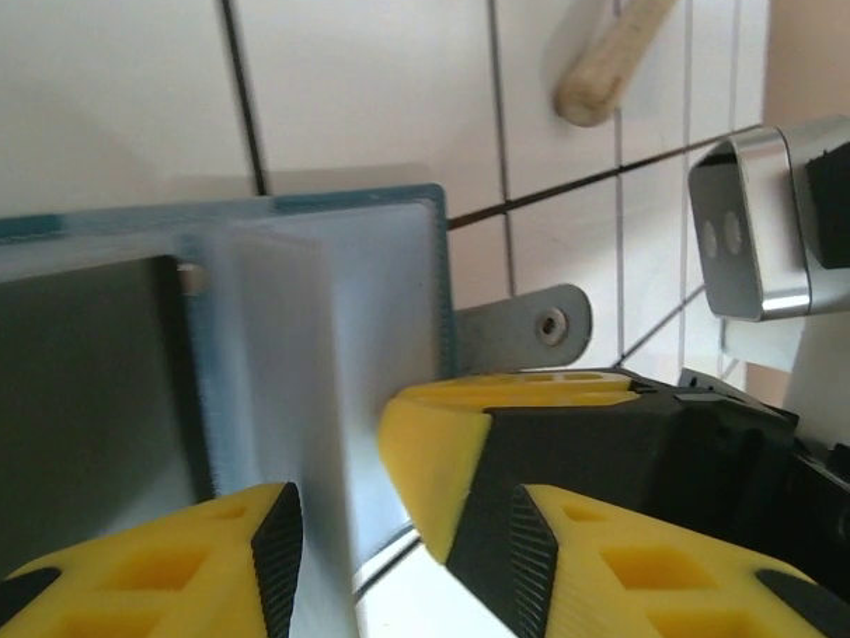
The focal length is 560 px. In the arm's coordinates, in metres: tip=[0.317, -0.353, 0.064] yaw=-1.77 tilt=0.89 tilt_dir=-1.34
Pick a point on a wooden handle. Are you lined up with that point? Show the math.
Wooden handle: at (592, 87)
Spot straight below the gripper: (327, 474)
Gap right in the image ≈ 0.138 m
Gap up in the image ≈ 0.099 m
Image right, in the arm's axes = (cos(yaw), sin(yaw)) = (cos(-1.77), sin(-1.77)) = (-0.198, -0.980)
Image up, in the arm's axes = (-sin(yaw), cos(yaw)) = (0.980, -0.198)
Move = gap right · image right + gap up · image up = 0.138 · (-0.198, -0.980) + 0.099 · (0.980, -0.198) = (0.070, -0.155) m
New position = tip + move = (0.317, -0.353) + (0.070, -0.155) = (0.387, -0.508) m
Length of the move = √(0.070² + (-0.155)²) = 0.170 m
Lined up (within 0.02 m)? 0.170 ≥ 0.02, so no
